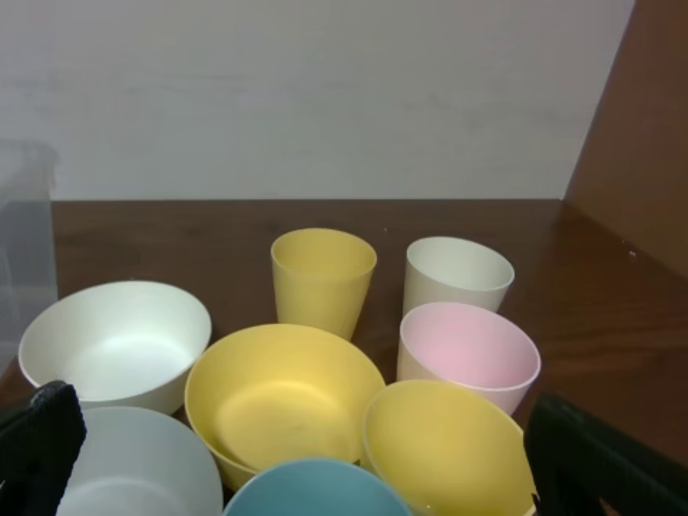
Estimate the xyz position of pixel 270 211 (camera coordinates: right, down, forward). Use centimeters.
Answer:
(-9.6, -6.0, 59.3)

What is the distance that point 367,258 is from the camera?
0.35 m

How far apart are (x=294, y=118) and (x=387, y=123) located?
12.4 centimetres

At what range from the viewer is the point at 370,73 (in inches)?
22.86

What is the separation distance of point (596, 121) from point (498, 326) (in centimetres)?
52.1

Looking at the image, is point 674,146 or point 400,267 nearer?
point 400,267

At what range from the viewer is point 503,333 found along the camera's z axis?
11.69 inches

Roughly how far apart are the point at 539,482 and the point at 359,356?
0.702 feet

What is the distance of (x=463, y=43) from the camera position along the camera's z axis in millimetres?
593

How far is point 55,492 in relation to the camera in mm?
85

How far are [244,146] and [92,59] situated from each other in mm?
196

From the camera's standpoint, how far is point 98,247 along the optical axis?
46.9 cm

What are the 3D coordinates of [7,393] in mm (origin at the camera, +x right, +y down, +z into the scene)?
(-229, 92, 293)

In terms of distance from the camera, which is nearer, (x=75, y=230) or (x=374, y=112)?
(x=75, y=230)

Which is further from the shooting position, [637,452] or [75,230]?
[75,230]

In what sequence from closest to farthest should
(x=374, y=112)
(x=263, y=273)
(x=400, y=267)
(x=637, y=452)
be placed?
1. (x=637, y=452)
2. (x=263, y=273)
3. (x=400, y=267)
4. (x=374, y=112)

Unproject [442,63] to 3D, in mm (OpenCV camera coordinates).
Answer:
(122, -245, 598)

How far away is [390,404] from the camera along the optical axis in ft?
0.77

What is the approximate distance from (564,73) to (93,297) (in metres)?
0.64

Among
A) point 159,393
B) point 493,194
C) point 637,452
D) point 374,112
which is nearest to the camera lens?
point 637,452

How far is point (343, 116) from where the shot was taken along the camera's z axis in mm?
598

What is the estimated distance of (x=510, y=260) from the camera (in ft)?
1.82

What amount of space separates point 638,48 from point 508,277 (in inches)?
18.61
